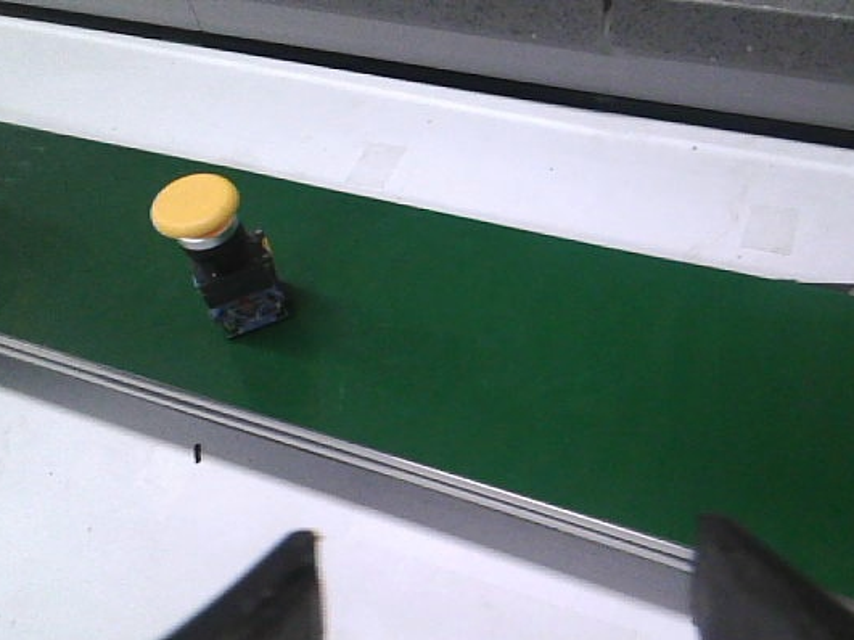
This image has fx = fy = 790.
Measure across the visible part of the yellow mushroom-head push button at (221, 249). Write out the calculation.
True span ≈ 8.0 cm
Edges: (177, 178), (267, 323)
Apparent span = √((267 - 177)² + (323 - 178)²) = 171 px
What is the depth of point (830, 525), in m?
0.308
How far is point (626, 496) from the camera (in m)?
0.325
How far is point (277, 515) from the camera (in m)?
0.413
